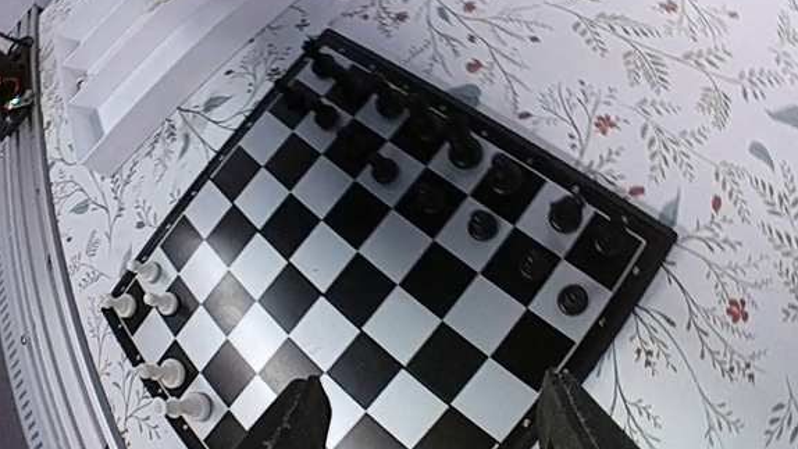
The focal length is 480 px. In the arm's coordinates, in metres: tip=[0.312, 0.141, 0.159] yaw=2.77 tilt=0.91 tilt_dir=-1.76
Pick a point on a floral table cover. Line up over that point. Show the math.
Floral table cover: at (623, 3)
Going straight down, the gripper lands at: (497, 380)
Error right in the picture ≈ 0.112 m
Error up in the picture ≈ 0.240 m
Picture right, in the arm's axes = (cos(yaw), sin(yaw)) = (cos(2.77), sin(2.77)) = (-0.932, 0.363)
Picture up, in the arm's axes = (-sin(yaw), cos(yaw)) = (-0.363, -0.932)
Move = error right * picture right + error up * picture up = 0.112 * (-0.932, 0.363) + 0.240 * (-0.363, -0.932) = (-0.192, -0.183) m
New position = tip + move = (0.312, 0.141) + (-0.192, -0.183) = (0.120, -0.042) m
Distance to move = sqrt((-0.192)^2 + (-0.183)^2) = 0.265 m
Already lined up (within 0.02 m)? 0.265 >= 0.02, so no
